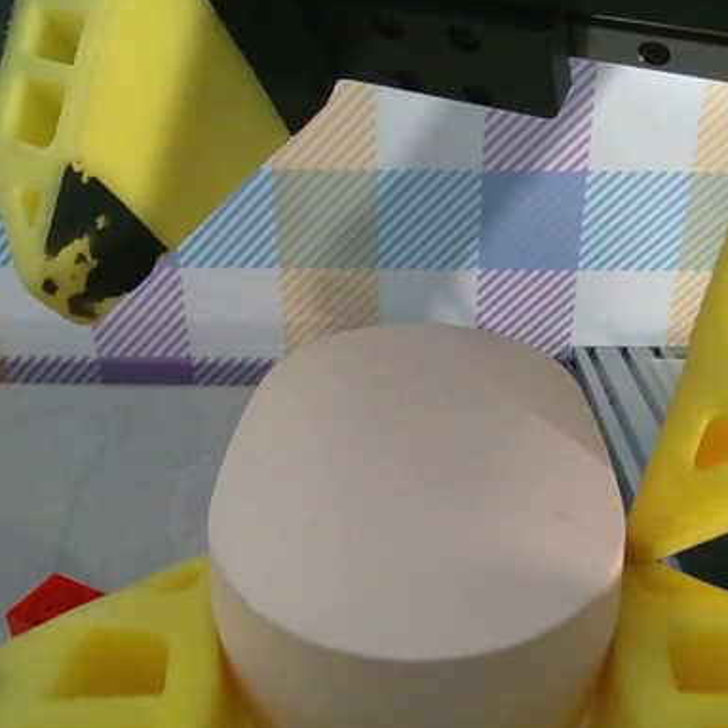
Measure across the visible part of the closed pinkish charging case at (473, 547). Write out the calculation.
Real size ≈ 3.6 cm
Edges: (210, 547), (622, 547)
Apparent size = 622 − 210 = 412 px
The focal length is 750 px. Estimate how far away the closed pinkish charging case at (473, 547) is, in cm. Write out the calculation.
Distance = focal length × real size ÷ apparent size = 750 × 3.6 ÷ 412 = 6.6 cm
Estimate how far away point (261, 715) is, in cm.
6.4
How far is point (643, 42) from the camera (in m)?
0.130
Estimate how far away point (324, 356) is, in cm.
9.3
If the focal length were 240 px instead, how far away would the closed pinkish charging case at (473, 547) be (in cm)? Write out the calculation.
Distance = focal length × real size ÷ apparent size = 240 × 3.6 ÷ 412 = 2.1 cm
